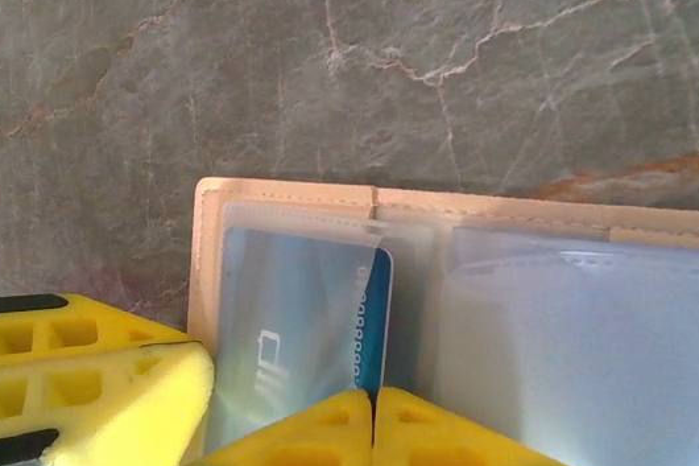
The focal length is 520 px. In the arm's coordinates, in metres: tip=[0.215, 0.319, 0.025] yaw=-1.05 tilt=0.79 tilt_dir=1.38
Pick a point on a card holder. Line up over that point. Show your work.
Card holder: at (292, 192)
Going straight down, the gripper lands at: (404, 404)
Gap right in the picture ≈ -0.030 m
Gap up in the picture ≈ 0.042 m
Picture right, in the arm's axes = (cos(yaw), sin(yaw)) = (cos(-1.05), sin(-1.05)) = (0.498, -0.867)
Picture up, in the arm's axes = (-sin(yaw), cos(yaw)) = (0.867, 0.498)
Move = gap right × picture right + gap up × picture up = -0.030 × (0.498, -0.867) + 0.042 × (0.867, 0.498) = (0.021, 0.047) m
New position = tip + move = (0.215, 0.319) + (0.021, 0.047) = (0.236, 0.366) m
Distance to move = √(0.021² + 0.047²) = 0.051 m
Lined up before moving (within 0.02 m)? 0.051 ≥ 0.02, so no
